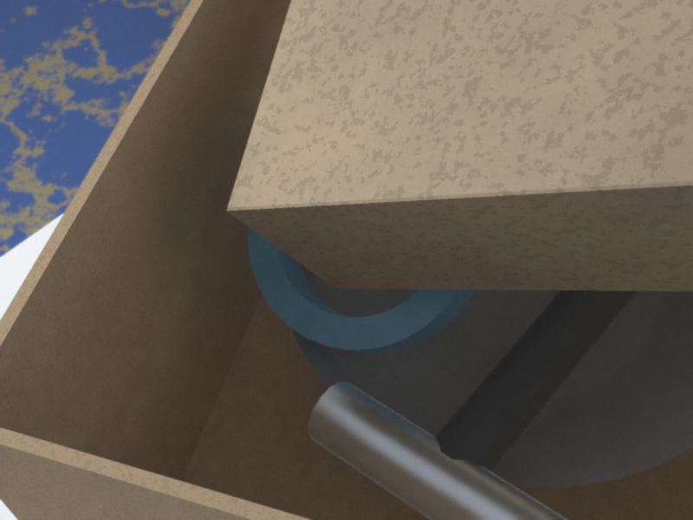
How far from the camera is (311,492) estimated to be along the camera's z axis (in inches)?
19.66

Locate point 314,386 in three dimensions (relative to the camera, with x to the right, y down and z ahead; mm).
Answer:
(-18, 69, 534)

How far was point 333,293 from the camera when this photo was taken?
0.464m

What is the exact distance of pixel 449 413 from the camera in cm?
42.9

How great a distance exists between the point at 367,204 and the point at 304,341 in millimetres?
145

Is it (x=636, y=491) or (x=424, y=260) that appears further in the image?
(x=636, y=491)

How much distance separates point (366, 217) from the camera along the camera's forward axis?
0.317 metres

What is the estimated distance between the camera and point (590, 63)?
11.04 inches

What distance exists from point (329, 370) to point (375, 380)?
0.021 m

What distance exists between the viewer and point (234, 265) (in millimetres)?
507

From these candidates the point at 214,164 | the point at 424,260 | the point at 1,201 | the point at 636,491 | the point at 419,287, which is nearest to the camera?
the point at 424,260

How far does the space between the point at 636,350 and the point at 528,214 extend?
0.192 m

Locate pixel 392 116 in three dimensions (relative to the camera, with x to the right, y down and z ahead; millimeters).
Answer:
(15, -46, 315)

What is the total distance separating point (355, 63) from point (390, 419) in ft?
0.444

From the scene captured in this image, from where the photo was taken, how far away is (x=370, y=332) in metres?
0.408

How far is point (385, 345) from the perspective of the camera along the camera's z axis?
1.329 feet

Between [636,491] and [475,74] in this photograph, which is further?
[636,491]

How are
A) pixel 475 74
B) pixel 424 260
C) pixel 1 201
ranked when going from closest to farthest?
pixel 475 74
pixel 424 260
pixel 1 201

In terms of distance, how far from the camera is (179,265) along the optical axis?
432 millimetres

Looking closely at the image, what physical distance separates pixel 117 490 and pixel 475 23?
179 millimetres

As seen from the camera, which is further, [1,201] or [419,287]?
[1,201]

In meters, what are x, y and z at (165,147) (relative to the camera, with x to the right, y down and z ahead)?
(-0.071, -0.044, 0.387)

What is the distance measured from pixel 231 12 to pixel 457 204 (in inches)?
7.02
